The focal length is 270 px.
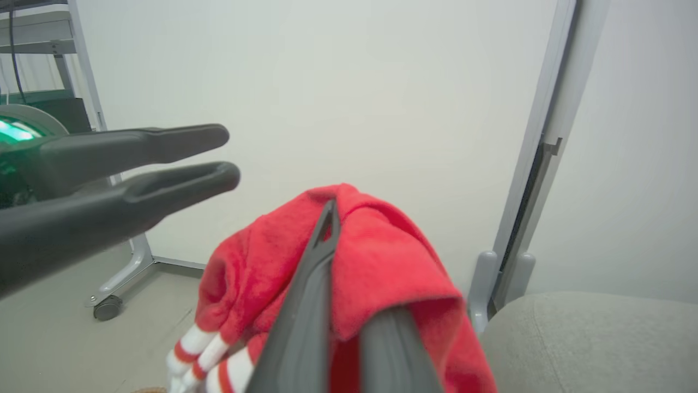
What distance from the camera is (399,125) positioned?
0.526 m

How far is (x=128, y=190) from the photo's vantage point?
0.082 meters

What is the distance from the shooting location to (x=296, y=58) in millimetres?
511

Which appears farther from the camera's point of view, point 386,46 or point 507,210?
point 507,210

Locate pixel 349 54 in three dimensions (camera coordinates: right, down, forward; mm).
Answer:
(4, -259, 492)

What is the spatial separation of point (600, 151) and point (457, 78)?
30.7cm

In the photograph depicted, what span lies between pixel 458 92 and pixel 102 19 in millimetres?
762

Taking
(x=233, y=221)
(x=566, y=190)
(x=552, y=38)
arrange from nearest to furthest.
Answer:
1. (x=552, y=38)
2. (x=566, y=190)
3. (x=233, y=221)

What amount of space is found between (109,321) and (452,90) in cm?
99.0

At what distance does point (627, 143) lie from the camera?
0.467 metres

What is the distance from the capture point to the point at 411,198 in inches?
22.95

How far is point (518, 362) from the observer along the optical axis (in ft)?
0.965

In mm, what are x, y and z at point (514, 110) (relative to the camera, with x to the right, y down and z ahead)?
(304, -152, 479)

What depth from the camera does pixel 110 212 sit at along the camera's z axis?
78 millimetres

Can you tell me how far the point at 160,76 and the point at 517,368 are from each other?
807 mm

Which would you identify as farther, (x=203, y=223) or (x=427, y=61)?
(x=203, y=223)

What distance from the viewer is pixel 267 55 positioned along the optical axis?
51.9 cm

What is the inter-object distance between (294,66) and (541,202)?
1.874ft

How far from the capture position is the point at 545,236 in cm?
57.0

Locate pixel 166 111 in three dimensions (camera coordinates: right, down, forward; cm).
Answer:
(-41.6, -19.1, 60.5)

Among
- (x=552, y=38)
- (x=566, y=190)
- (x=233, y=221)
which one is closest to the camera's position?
(x=552, y=38)

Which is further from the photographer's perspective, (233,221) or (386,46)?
(233,221)

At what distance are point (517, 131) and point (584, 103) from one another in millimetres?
119
